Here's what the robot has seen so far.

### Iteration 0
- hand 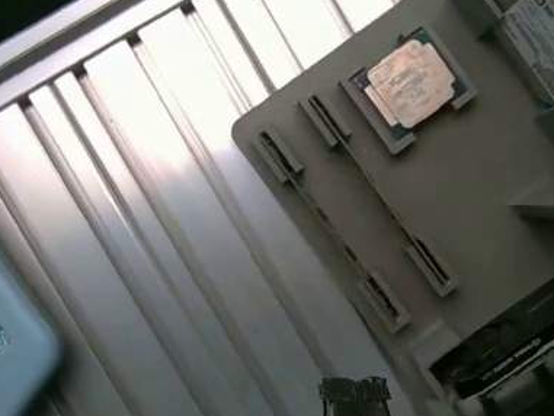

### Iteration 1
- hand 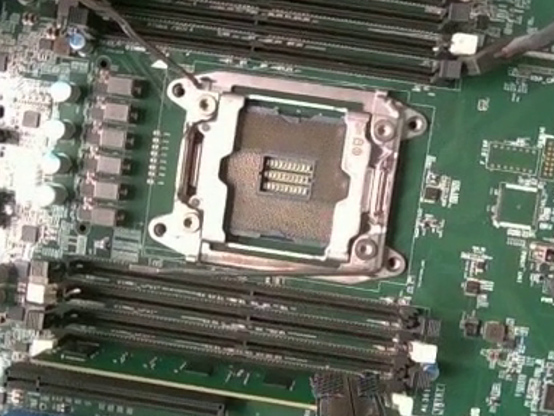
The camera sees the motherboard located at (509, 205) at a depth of 21.9 centimeters.
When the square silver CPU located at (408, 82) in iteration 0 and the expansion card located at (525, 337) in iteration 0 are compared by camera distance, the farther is the square silver CPU.
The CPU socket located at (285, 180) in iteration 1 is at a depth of 22.5 centimeters.
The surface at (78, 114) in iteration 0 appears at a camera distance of 37.1 centimeters.
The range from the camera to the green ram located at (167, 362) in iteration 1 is 22.1 centimeters.
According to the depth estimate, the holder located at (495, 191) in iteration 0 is 34.8 centimeters from the camera.
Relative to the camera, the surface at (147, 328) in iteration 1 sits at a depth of 23.4 centimeters.
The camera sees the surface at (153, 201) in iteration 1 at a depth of 23.4 centimeters.
